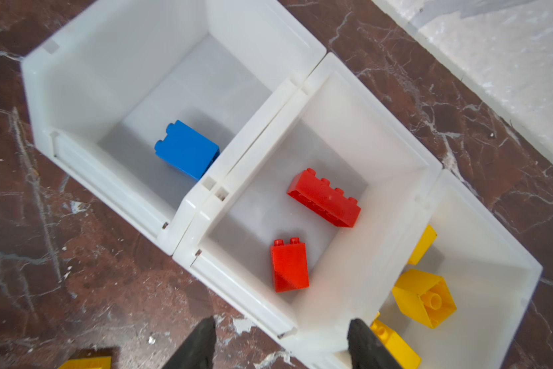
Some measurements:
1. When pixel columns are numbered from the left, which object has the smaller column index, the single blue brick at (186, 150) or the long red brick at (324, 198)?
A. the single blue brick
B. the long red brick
A. the single blue brick
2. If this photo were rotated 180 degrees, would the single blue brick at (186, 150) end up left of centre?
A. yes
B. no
B. no
